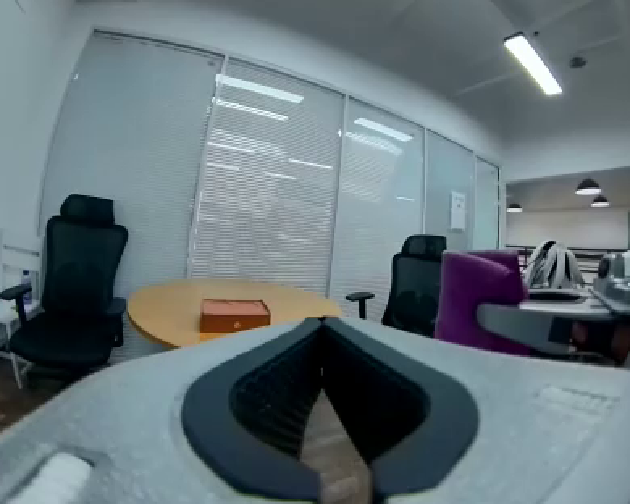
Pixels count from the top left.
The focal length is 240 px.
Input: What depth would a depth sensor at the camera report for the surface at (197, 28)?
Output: 4.5 ft.
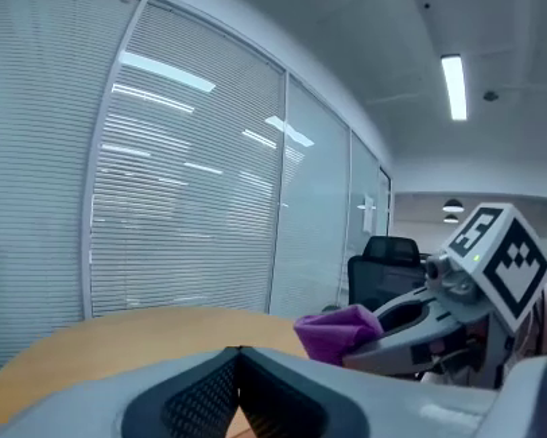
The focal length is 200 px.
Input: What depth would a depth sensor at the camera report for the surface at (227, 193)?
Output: 3.8 ft.
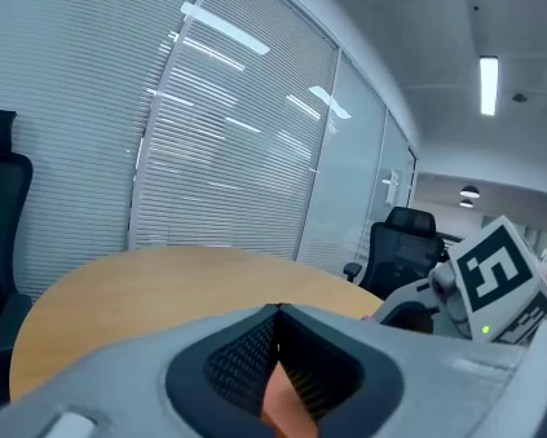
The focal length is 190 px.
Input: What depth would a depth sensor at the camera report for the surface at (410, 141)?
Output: 9.5 ft.
